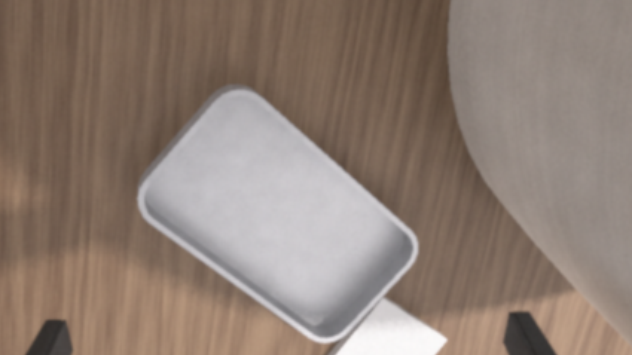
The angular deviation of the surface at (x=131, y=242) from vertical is 90°.
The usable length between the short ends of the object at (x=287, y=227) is 8.6 centimetres.
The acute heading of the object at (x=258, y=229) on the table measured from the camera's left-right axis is 44°.
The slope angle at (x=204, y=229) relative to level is 0°.
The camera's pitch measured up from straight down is 24°.
